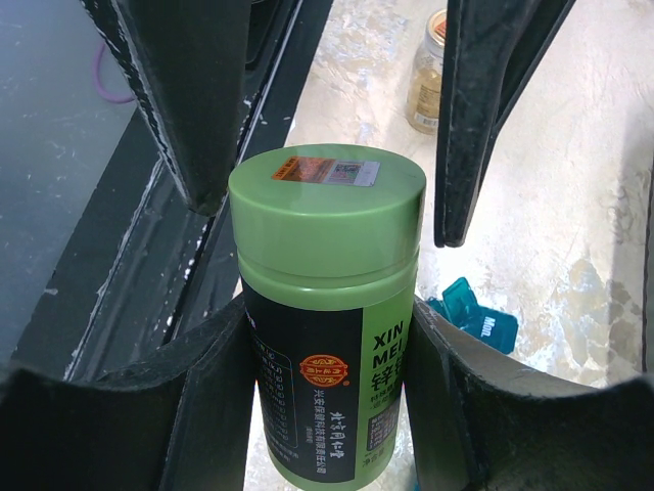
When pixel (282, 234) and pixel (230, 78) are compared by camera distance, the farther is pixel (230, 78).
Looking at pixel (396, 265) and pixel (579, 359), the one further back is pixel (579, 359).
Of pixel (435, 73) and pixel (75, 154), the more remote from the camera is pixel (75, 154).
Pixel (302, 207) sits 3.3in from the camera.
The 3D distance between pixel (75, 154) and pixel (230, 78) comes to 13.1in.
